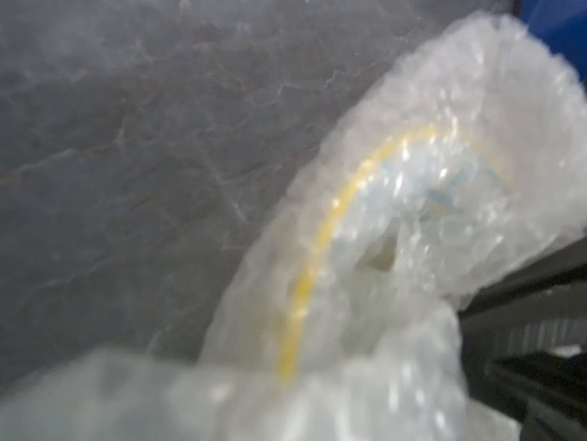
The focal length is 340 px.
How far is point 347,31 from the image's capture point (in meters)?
0.149

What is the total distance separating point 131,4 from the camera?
0.109 meters

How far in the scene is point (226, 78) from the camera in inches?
4.71

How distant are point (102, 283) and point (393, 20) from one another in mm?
161

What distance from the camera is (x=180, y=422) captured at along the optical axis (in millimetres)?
79

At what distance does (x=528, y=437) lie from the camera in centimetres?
7.6

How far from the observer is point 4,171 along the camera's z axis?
0.092 meters

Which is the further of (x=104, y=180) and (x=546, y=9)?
(x=546, y=9)

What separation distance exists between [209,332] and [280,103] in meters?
0.077

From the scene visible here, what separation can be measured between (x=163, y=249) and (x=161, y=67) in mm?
50

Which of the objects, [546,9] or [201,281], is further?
[546,9]

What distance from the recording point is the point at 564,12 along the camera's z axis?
197 mm

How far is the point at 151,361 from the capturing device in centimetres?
9.9

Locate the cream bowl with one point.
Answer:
(404, 217)

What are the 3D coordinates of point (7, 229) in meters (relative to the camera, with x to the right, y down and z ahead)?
(-0.062, 0.002, 0.090)

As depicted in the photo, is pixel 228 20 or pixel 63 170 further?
pixel 228 20

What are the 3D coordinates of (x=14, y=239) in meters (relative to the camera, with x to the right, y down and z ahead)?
(-0.061, 0.004, 0.091)
